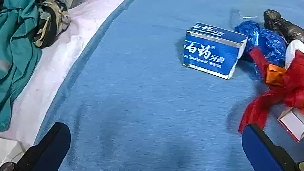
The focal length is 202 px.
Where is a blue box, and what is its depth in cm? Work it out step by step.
Location: (212, 55)
Edges: (205, 72), (219, 27)
Apparent size = √((219 - 205)² + (72 - 27)²) = 47 px
True size ≈ 7.5 cm
Depth = focal length · true size / apparent size = 202 · 7.5 / 47 = 32.2 cm
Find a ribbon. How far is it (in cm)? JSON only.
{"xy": [296, 91], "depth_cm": 18.1}
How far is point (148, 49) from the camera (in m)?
0.37
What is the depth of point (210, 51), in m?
0.30
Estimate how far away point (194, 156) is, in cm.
22.0
